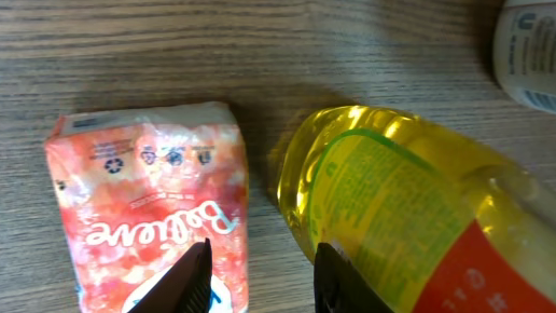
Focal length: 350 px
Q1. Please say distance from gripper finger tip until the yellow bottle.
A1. 39 mm.

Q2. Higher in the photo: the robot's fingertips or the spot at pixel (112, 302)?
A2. The robot's fingertips.

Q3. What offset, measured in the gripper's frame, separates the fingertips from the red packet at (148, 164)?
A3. Left: 32 mm, up: 22 mm, forward: 13 mm.

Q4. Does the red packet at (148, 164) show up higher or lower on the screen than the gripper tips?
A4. Higher.

